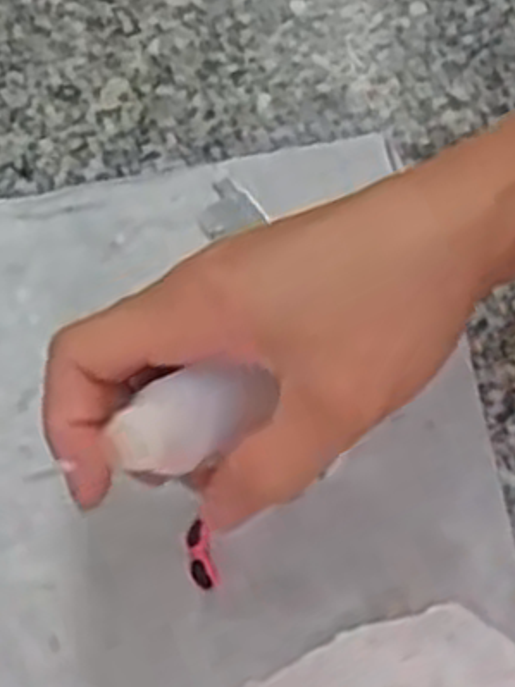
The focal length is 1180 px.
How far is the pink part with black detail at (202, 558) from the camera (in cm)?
38.3
